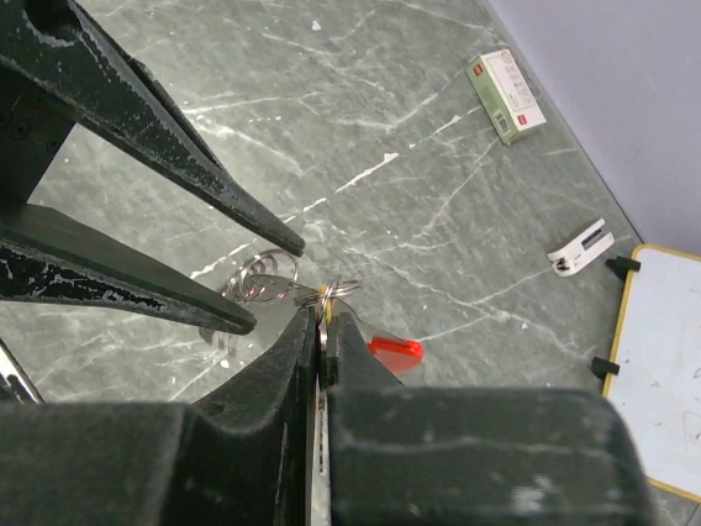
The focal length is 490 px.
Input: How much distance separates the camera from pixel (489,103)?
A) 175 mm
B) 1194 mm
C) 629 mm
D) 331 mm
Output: C
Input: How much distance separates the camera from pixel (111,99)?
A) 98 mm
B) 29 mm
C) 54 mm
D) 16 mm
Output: A
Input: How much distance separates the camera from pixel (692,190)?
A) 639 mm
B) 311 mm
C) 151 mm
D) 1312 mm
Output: A
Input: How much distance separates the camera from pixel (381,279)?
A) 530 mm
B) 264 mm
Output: A
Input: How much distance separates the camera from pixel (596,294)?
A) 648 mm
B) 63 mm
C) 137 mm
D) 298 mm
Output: A
